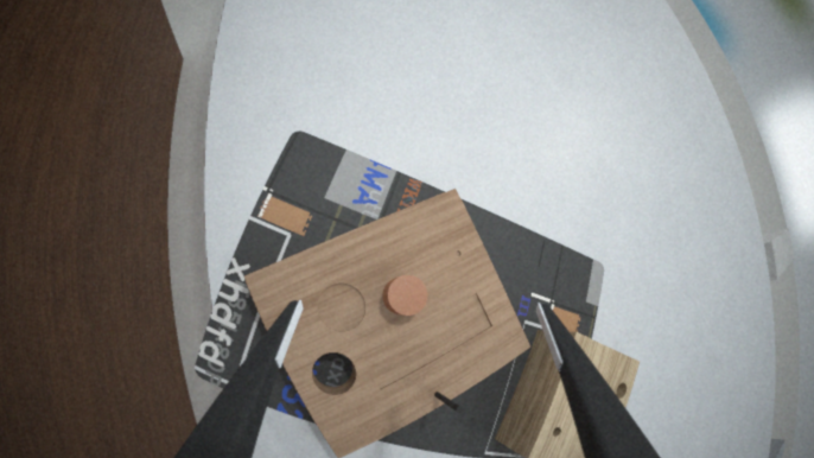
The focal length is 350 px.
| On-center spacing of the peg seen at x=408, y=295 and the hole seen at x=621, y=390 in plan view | 246 millimetres |
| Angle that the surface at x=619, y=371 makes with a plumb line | 90° |
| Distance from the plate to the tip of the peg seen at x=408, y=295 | 23 millimetres |
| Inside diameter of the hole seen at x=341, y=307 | 39 millimetres |
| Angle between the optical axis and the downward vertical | 19° |
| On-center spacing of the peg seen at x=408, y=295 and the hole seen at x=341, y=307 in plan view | 50 millimetres |
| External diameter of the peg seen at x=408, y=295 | 31 millimetres |
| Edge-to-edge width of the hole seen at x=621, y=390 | 17 millimetres |
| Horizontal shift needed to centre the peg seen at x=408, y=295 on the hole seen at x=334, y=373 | 85 millimetres |
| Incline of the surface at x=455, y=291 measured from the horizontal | 0° |
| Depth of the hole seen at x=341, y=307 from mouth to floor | 3 millimetres |
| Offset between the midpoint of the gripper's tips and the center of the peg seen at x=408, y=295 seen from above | 32 millimetres |
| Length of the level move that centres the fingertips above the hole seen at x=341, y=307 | 18 millimetres |
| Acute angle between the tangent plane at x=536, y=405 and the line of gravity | 0° |
